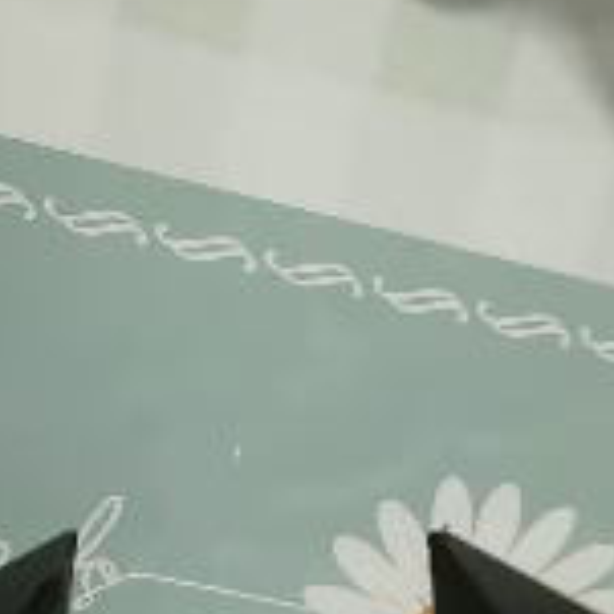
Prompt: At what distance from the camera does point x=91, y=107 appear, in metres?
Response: 0.292 metres

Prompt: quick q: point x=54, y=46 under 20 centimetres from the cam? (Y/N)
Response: N

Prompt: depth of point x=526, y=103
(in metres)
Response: 0.306 metres

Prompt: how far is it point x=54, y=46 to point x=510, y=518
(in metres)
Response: 0.220 metres

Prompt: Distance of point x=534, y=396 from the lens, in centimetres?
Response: 32.5 centimetres

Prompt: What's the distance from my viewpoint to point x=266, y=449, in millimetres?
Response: 319 millimetres

